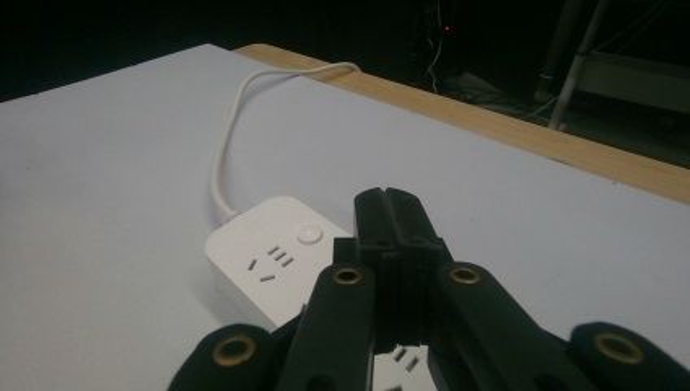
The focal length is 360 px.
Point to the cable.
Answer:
[230, 129]

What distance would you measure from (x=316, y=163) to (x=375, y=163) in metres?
0.054

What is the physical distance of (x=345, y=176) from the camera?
310mm

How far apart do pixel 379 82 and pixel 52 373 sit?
469mm

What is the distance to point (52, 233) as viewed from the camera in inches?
10.16

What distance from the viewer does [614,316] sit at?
8.03 inches

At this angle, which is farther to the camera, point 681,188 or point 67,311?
point 681,188

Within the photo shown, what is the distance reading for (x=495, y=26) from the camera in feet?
5.920

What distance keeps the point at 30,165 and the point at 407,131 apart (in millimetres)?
364

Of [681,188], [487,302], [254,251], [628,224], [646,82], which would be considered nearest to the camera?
[487,302]

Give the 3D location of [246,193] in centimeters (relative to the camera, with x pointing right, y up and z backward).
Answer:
(-8.1, 0.2, -29.3)

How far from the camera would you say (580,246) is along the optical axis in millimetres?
247

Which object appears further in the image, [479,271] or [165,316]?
[165,316]

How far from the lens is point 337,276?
73 mm

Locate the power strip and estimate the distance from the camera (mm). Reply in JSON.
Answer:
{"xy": [266, 261], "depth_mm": 199}

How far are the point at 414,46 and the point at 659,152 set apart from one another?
116.4cm

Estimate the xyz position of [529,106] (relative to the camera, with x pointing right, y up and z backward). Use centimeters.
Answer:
(95.6, 45.8, -182.0)

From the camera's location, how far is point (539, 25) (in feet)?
5.362

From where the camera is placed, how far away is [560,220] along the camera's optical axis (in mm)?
267
